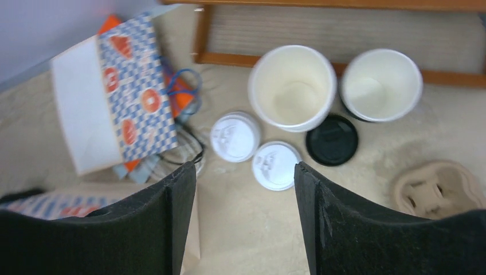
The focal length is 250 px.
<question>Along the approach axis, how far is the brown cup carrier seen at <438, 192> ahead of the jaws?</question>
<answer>3.7 in</answer>
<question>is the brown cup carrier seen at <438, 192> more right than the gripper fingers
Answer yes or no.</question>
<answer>Yes</answer>
